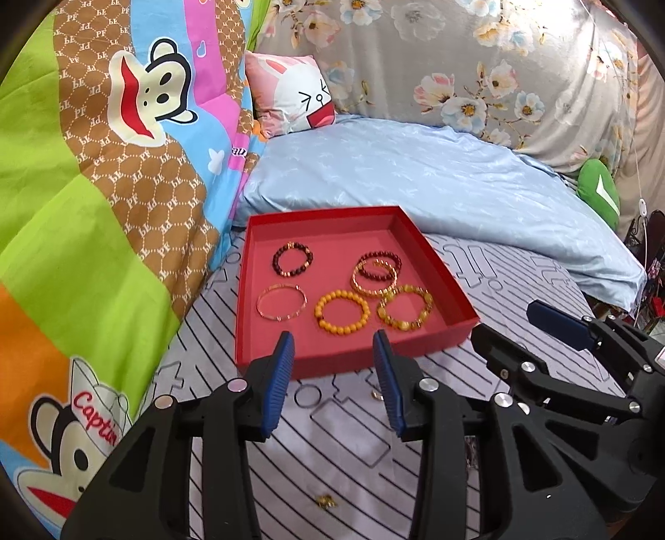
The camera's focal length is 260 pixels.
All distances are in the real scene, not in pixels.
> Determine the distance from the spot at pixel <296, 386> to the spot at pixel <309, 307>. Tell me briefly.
Roughly 10cm.
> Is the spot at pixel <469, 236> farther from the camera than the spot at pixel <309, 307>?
Yep.
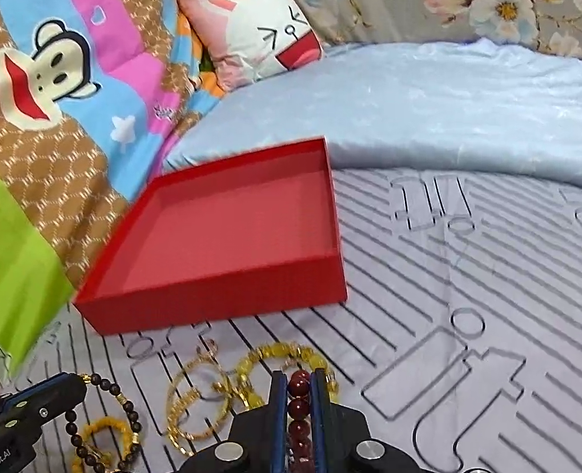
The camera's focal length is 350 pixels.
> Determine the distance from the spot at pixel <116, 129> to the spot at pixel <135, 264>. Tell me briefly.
Roughly 23cm.
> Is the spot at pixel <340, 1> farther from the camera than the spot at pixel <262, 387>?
Yep.
